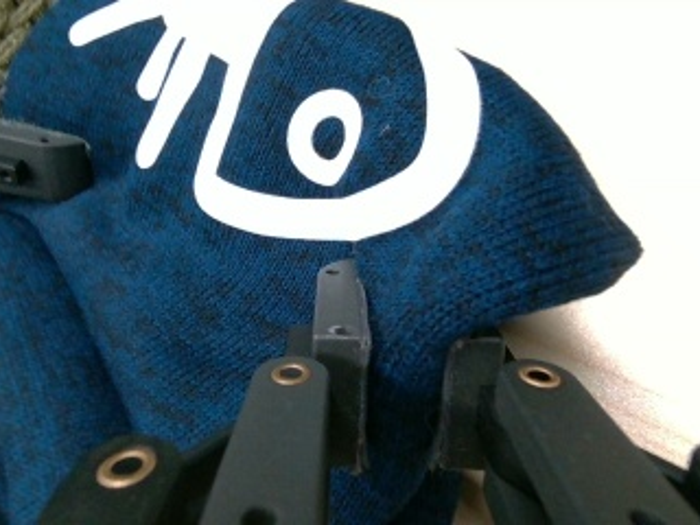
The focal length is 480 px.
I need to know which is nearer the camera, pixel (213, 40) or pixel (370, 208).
Pixel (370, 208).

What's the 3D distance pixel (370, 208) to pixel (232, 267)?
4.2 centimetres.

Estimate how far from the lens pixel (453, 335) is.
7.6 centimetres.

